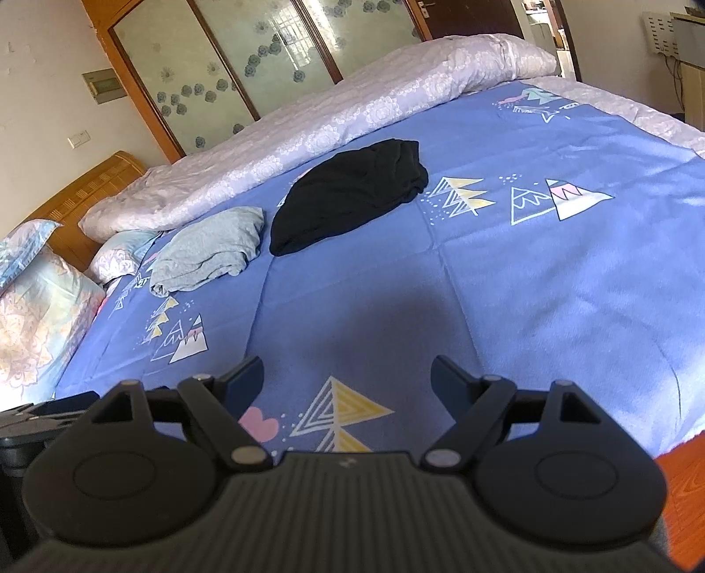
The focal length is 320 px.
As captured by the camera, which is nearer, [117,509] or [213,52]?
[117,509]

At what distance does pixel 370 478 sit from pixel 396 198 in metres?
0.474

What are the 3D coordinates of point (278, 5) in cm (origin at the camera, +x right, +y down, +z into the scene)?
(-44.4, -184.4, 157.0)

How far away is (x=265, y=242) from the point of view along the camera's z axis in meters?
0.620

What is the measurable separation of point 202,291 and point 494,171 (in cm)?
55.7

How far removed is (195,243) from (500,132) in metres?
0.650

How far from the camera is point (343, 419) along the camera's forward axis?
10.38 inches

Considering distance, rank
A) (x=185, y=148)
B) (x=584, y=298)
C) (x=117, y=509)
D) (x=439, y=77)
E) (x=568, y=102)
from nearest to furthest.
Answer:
(x=117, y=509)
(x=584, y=298)
(x=568, y=102)
(x=439, y=77)
(x=185, y=148)

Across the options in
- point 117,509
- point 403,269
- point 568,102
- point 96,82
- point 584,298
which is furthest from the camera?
point 96,82

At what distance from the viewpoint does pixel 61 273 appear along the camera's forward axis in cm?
77.0

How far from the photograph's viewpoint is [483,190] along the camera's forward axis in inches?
16.90

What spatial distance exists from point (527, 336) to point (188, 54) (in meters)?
2.513

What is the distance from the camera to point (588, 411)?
0.209ft

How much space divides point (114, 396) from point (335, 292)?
33.7 cm

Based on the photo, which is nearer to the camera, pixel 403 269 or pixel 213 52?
pixel 403 269

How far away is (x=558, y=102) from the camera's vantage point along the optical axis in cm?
55.4

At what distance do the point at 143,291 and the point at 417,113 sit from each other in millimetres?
894

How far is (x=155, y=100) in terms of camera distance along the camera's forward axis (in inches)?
72.43

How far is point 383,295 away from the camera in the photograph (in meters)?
0.361

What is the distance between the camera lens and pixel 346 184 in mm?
536

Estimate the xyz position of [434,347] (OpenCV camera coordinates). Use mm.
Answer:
(79, 56, 280)

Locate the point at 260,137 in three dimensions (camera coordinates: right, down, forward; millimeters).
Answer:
(-344, -596, 1217)

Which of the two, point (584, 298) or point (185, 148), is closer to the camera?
point (584, 298)
